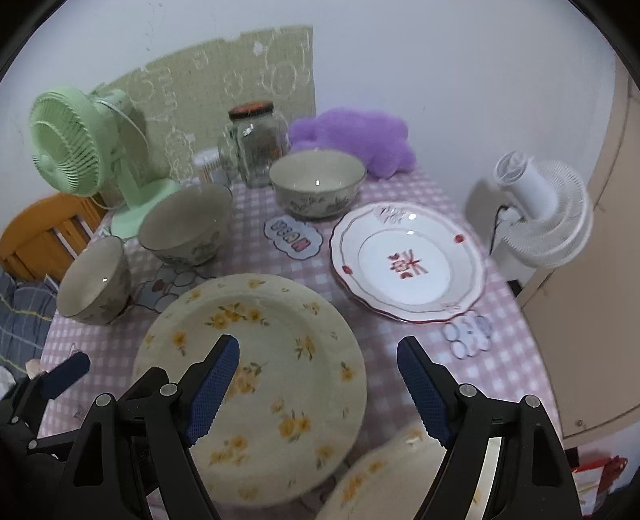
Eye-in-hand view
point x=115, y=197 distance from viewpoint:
451 millimeters
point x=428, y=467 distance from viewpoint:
128 millimeters
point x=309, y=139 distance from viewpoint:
402 millimeters
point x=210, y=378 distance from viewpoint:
78 millimeters
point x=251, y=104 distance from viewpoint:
326 millimeters
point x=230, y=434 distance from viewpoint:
155 millimeters
